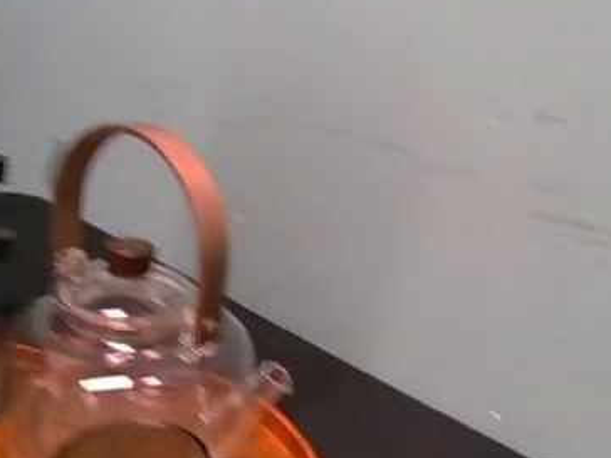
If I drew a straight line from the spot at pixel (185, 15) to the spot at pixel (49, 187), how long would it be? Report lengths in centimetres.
Approx. 36.5 centimetres.

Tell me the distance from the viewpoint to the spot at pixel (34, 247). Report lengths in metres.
Approx. 0.734 metres.

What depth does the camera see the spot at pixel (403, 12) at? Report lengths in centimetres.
Approx. 48.9 centimetres.

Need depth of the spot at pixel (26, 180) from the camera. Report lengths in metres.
Approx. 0.963 metres.

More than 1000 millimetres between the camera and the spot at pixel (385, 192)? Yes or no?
No.

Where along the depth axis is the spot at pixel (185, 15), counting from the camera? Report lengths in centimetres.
Approx. 67.3 centimetres.

